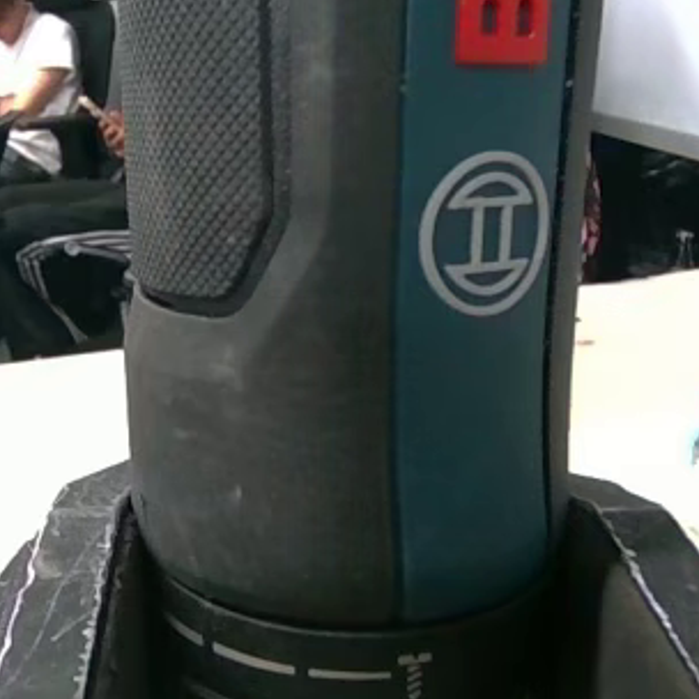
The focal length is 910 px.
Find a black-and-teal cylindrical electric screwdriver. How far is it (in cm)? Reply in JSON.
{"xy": [359, 17], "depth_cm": 5.7}
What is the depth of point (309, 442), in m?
0.064
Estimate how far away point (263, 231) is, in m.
0.061
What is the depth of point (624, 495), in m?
0.078
